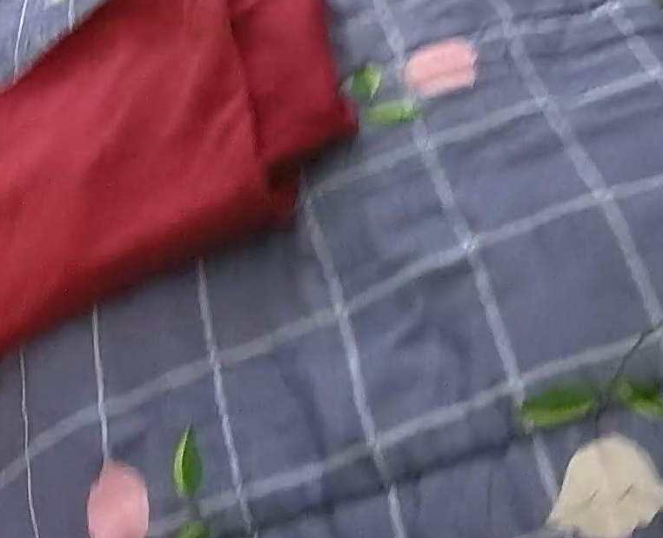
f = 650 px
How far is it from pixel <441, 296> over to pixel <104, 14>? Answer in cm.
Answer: 34.8
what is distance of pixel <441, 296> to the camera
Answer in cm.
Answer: 29.2
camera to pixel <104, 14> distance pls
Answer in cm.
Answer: 45.0
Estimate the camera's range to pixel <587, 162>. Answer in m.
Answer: 0.295
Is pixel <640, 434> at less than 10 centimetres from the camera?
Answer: no
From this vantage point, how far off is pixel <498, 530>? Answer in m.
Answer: 0.241
